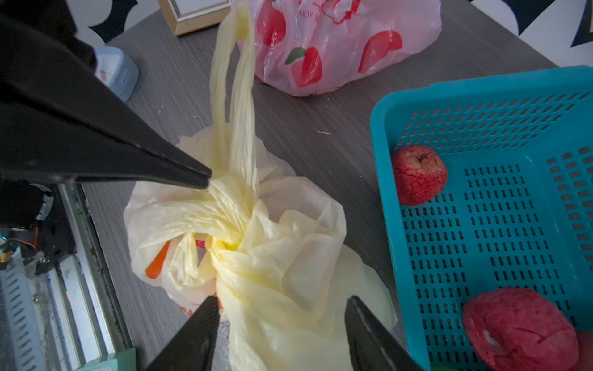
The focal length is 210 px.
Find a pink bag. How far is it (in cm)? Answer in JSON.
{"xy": [324, 43], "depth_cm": 25.0}
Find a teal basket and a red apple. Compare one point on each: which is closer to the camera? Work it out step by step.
Teal basket: at (503, 231), depth ≈ 25.1 cm
Red apple: at (421, 174), depth ≈ 22.3 cm
Compare the depths: 22.3 < 25.1
Answer: red apple
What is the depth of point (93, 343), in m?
0.283
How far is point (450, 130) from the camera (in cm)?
23.5
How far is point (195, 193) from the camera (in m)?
0.134
